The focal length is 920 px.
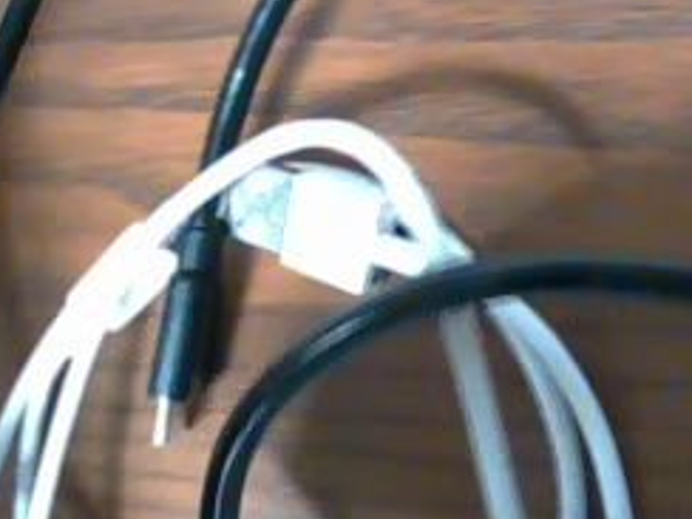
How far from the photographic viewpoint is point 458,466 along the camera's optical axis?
4.62 inches

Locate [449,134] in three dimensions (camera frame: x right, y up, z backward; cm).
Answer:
(1.4, 1.7, -12.5)

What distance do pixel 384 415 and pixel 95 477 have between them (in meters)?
0.05

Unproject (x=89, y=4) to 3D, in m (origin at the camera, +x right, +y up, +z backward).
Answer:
(-0.044, 0.043, -0.162)

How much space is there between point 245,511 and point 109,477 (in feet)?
0.09

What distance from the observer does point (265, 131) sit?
0.13 metres

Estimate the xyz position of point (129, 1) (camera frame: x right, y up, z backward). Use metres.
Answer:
(-0.036, 0.043, -0.157)

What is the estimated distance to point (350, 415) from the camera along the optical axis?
0.13 metres

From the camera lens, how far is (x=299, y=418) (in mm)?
130

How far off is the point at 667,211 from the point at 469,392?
3.3 centimetres

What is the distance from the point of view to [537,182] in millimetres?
118

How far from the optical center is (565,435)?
10.9 centimetres

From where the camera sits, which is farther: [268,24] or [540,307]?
[268,24]

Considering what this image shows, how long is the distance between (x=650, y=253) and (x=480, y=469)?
34 mm

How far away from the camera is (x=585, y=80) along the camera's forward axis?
0.12 metres

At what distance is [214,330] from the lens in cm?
13.9

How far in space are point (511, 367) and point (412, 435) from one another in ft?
0.05

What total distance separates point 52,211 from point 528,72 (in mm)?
85

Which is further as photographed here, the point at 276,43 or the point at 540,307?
the point at 276,43

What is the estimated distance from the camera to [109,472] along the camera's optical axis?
14.5 cm
